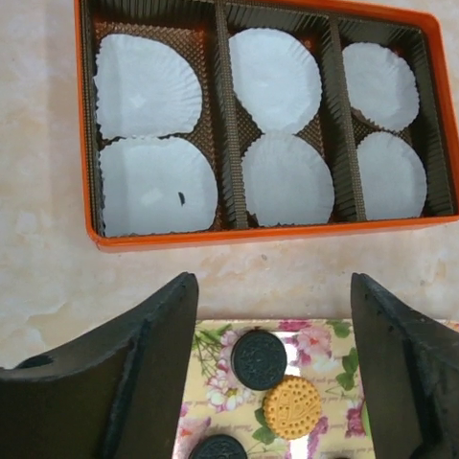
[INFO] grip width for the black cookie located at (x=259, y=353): 4 centimetres.
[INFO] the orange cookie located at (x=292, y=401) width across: 5 centimetres.
